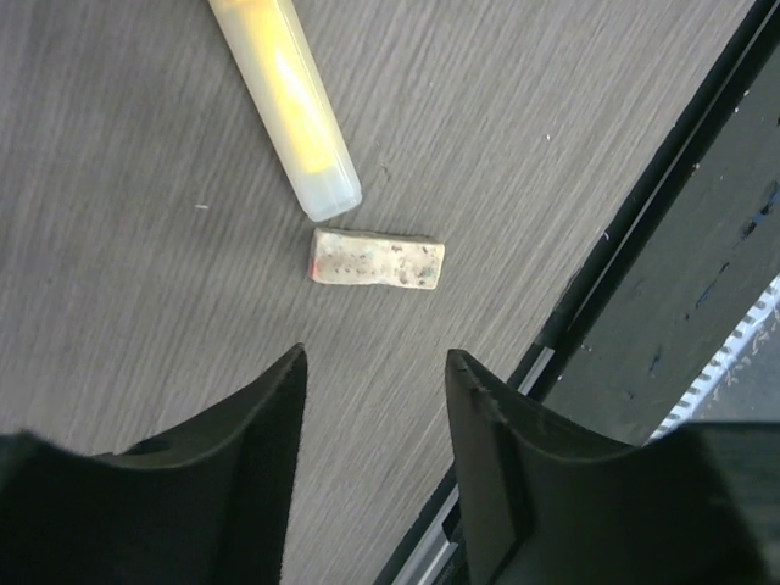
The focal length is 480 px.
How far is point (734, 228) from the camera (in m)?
0.258
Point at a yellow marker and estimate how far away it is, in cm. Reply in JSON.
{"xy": [287, 92], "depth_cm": 15.4}
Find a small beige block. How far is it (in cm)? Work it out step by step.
Position in the image: (375, 258)
Endpoints: (311, 255), (442, 263)
Apparent span = √((442 - 311)² + (263 - 255)²) = 131 px
Real span ≈ 5.5 cm
Depth = focal length × real span / apparent span = 480 × 5.5 / 131 = 20.2 cm
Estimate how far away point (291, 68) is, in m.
0.151
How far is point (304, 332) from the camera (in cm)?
21.0
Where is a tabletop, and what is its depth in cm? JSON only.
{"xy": [134, 256], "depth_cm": 17.5}
